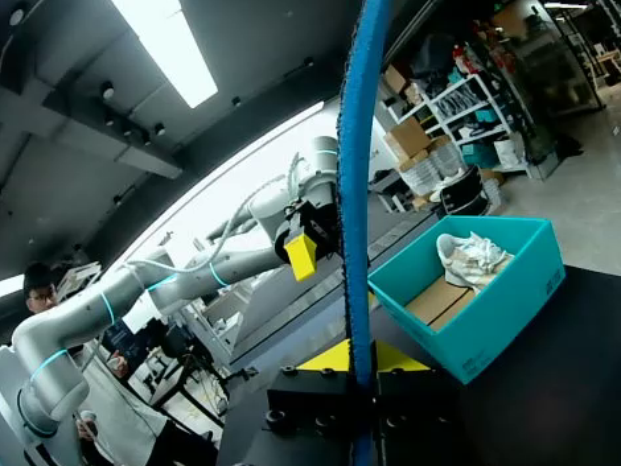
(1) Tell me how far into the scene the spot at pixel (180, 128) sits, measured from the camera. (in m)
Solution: 3.96 m
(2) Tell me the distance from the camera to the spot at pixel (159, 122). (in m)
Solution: 3.37 m
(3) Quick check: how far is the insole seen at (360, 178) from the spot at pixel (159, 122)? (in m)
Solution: 4.30 m
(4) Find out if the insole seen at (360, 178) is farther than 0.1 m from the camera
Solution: nope
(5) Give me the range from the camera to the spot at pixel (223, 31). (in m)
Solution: 2.47 m
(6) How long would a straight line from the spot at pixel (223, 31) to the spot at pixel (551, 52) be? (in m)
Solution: 5.11 m
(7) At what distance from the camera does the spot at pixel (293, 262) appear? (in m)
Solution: 0.26 m
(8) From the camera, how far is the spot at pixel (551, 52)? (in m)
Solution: 2.61 m
